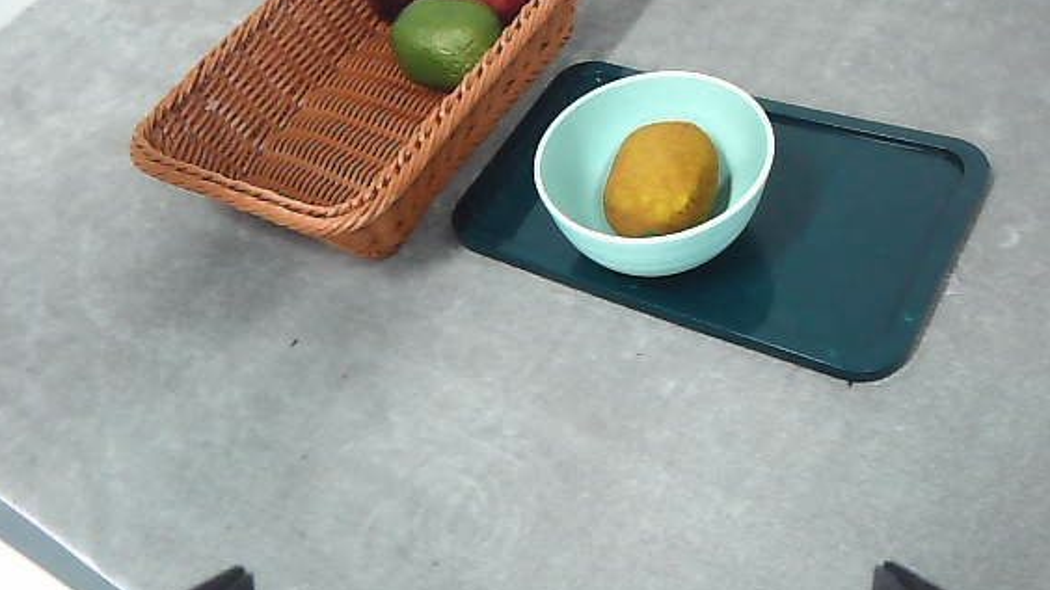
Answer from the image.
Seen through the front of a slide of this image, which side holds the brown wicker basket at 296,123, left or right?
left
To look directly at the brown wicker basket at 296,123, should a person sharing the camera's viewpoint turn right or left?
left
